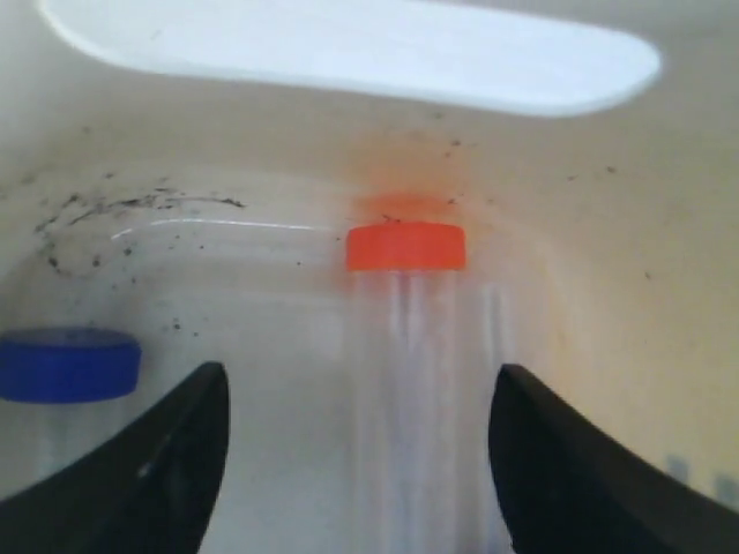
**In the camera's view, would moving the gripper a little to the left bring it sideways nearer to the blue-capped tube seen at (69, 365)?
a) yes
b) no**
a

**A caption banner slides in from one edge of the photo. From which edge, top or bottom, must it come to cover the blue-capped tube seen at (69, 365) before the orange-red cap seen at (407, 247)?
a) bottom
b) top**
a

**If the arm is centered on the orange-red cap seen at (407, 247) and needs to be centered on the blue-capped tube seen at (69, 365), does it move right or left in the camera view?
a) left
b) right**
a

